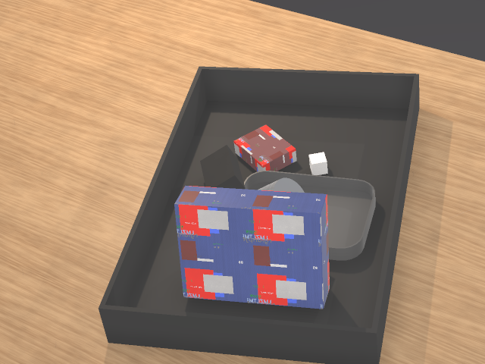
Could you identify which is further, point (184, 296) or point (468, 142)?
point (468, 142)

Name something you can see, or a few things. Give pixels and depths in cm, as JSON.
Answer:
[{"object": "cube", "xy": [318, 164], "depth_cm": 184.2}]

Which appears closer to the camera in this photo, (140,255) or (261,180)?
(140,255)

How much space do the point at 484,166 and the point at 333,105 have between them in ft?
1.02

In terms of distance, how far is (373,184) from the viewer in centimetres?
182.4

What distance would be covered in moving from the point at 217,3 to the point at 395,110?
21.13 inches

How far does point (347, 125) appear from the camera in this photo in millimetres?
1951

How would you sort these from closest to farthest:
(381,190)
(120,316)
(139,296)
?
(120,316)
(139,296)
(381,190)

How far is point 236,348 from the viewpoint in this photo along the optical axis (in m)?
1.57

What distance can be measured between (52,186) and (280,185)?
468 millimetres

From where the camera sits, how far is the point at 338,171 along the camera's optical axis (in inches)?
73.24

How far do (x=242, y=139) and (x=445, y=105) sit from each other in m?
0.37

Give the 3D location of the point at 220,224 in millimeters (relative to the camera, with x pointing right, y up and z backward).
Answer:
(-31, -62, -1583)

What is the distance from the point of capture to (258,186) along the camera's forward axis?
184.9cm

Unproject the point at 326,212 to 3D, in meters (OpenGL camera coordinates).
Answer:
(0.122, -0.044, -1.590)

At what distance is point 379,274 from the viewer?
1669 mm

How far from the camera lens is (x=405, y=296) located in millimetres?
1632

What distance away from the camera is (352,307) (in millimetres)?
1624
